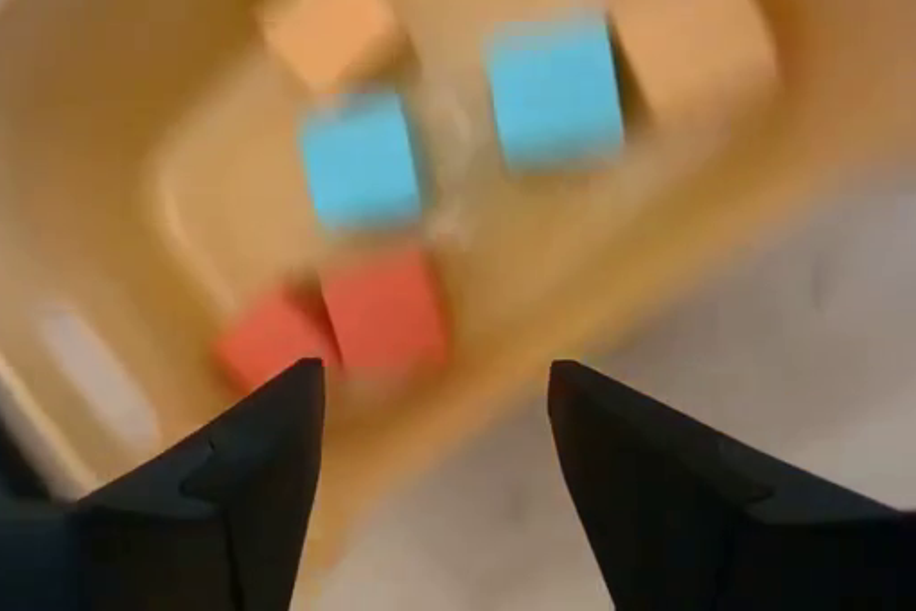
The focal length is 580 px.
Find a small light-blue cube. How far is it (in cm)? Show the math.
Location: (356, 142)
Edges: (308, 173), (413, 152)
Span in pixels = √((413 − 308)² + (173 − 152)²) = 107 px
True span ≈ 2.9 cm
Depth = focal length × true span / span in pixels = 580 × 2.9 / 107 = 15.7 cm
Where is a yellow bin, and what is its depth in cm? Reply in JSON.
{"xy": [97, 108], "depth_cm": 16.6}
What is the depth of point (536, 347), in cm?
15.3
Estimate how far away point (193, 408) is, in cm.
16.6
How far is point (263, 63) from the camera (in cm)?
18.7
